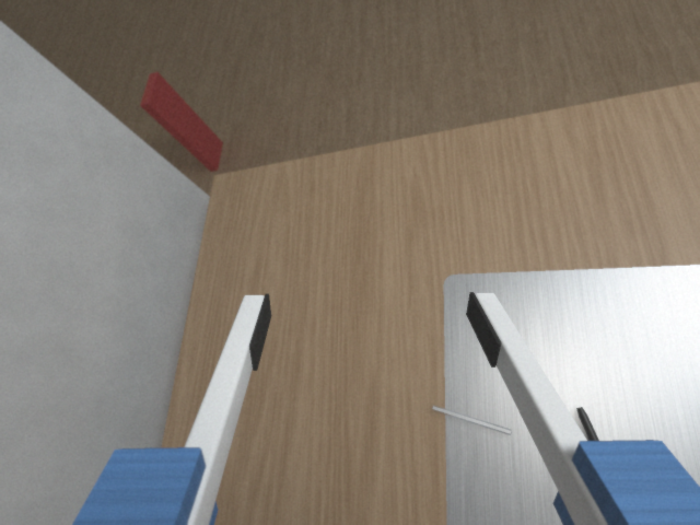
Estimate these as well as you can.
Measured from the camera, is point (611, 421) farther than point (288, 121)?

no

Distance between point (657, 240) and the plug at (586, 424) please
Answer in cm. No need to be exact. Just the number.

19

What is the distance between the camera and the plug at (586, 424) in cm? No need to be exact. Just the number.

33

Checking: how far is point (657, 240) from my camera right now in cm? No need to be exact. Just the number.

38

